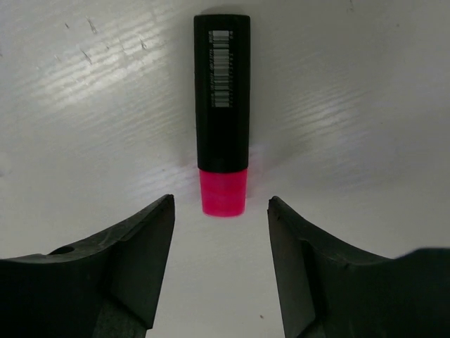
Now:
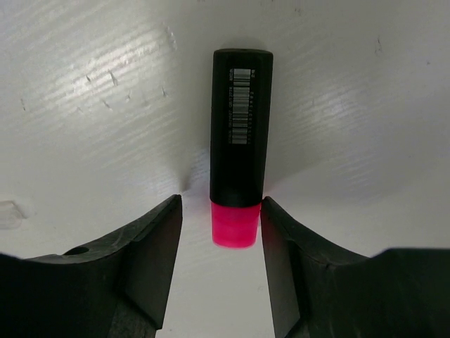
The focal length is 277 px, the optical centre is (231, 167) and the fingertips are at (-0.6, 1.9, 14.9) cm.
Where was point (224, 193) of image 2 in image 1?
[211, 159]
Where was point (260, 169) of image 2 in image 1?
[243, 135]
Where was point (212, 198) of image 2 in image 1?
[200, 166]
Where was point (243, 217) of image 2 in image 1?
[231, 184]
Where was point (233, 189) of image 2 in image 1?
[219, 154]
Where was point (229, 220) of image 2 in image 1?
[218, 188]
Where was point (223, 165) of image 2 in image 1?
[207, 129]
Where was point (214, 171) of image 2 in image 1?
[200, 136]
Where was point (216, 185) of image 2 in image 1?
[201, 151]
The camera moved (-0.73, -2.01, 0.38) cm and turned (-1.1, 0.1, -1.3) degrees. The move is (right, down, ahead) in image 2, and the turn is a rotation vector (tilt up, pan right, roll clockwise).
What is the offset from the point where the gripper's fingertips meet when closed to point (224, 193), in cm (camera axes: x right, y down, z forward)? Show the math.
In image 1: (211, 159)
Lens distortion: small
Corrected for the turn = (211, 159) rotated by (1.1, -0.1, 1.3) degrees = (211, 153)
Parallax in y = 153 - 193 = -40 px
Pixels from centre = 153 - 167 = -14 px
Depth = (focal length * move down - pixels from centre * move ahead) / parallax = (277 * (-2.01) - (-14) * 0.38) / (-40) = (-556.77 - (-5.32)) / (-40) = -551.45 / (-40) = 13.8 cm
Right of the camera = (x - centre x) * depth / focal length = (224 - 231) * 13.8 / 277 = -0.3 cm
Down from the camera = (y - centre y) * depth / focal length = (193 - 167) * 13.8 / 277 = 1.3 cm
From the fingertips = (right, down, depth) - fingertips = (-0.3, 1.3, 13.8) - (-0.6, 1.9, 14.9) = (0.3, -0.6, -1.1) cm
Between the fingers? maybe
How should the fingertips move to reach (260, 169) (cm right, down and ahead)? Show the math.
In image 1: (243, 135)
Lens distortion: small
Corrected for the turn = (243, 135) rotated by (1.1, -0.1, 1.3) degrees = (243, 130)
Parallax in y = 130 - 169 = -39 px
Pixels from centre = 130 - 167 = -37 px
Depth = (focal length * move down - pixels from centre * move ahead) / parallax = (277 * (-2.01) - (-37) * 0.38) / (-39) = (-556.77 - (-14.06)) / (-39) = -542.71 / (-39) = 13.9 cm
Right of the camera = (x - centre x) * depth / focal length = (260 - 231) * 13.9 / 277 = 1.5 cm
Down from the camera = (y - centre y) * depth / focal length = (169 - 167) * 13.9 / 277 = 0.1 cm
From the fingertips = (right, down, depth) - fingertips = (1.5, 0.1, 13.9) - (-0.6, 1.9, 14.9) = (2.1, -1.8, -1.0) cm
Between the fingers? no
